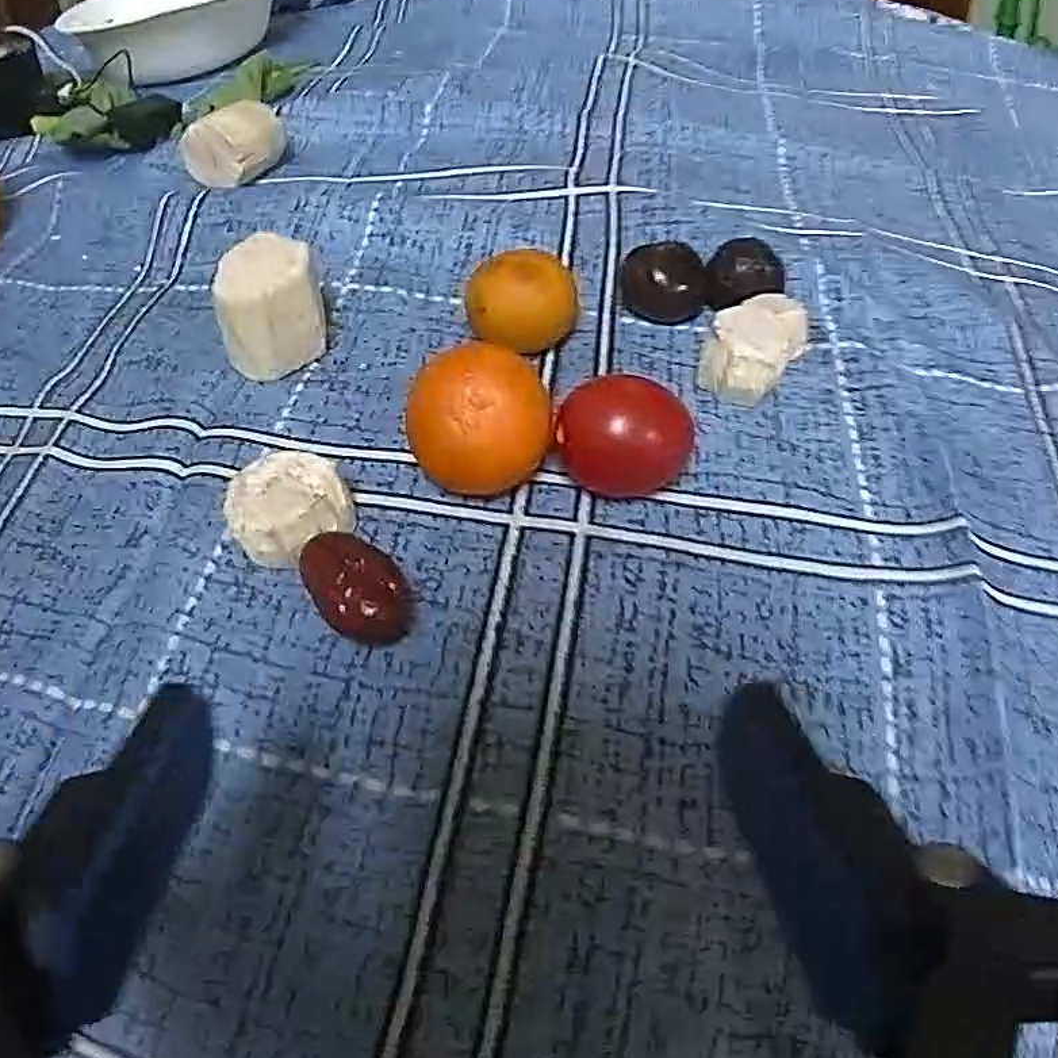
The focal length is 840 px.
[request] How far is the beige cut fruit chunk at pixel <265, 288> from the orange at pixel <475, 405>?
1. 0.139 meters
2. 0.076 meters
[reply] 2
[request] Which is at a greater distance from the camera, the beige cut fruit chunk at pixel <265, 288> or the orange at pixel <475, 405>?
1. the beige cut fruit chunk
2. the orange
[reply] 1
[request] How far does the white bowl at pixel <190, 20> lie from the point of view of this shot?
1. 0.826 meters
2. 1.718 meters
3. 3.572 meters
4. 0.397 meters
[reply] 4
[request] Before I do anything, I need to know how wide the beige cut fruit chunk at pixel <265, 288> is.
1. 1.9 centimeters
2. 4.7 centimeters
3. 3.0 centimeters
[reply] 3
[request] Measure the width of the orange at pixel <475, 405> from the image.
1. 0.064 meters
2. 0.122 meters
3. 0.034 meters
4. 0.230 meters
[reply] 3
